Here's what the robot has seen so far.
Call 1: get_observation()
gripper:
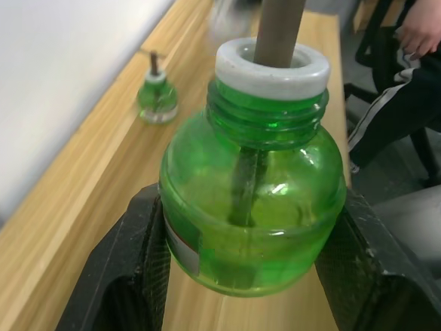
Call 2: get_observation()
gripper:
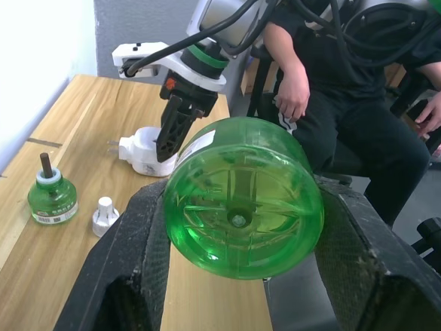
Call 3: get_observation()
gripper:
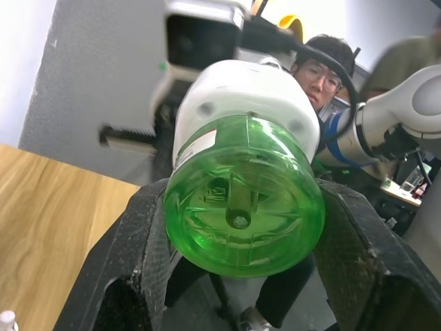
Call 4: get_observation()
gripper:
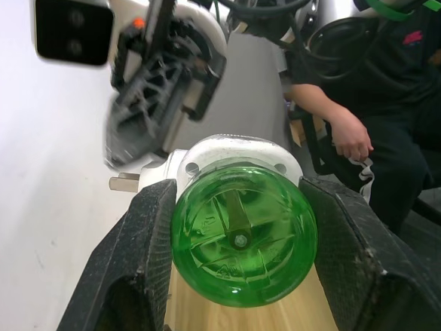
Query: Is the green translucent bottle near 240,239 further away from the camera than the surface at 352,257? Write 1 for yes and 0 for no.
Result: 1
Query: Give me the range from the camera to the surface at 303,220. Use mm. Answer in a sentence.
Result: The surface at 303,220 has a depth from the camera of 82mm.
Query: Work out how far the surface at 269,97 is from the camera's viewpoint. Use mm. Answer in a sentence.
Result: From the lens, the surface at 269,97 is about 904mm away.
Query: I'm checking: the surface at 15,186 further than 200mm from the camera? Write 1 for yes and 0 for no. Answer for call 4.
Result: 1
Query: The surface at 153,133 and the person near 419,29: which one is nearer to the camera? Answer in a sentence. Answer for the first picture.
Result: The nearer to the camera, of the surface at 153,133 and the person near 419,29, is the surface at 153,133.
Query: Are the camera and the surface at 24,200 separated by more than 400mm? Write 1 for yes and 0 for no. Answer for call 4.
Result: 0
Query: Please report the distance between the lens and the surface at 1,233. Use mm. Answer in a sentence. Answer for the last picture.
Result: The range from the camera to the surface at 1,233 is 243mm.
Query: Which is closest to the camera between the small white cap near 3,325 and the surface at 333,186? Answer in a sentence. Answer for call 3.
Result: Comparing the small white cap near 3,325 and the surface at 333,186, the smaller distance from the camera belongs to the surface at 333,186.
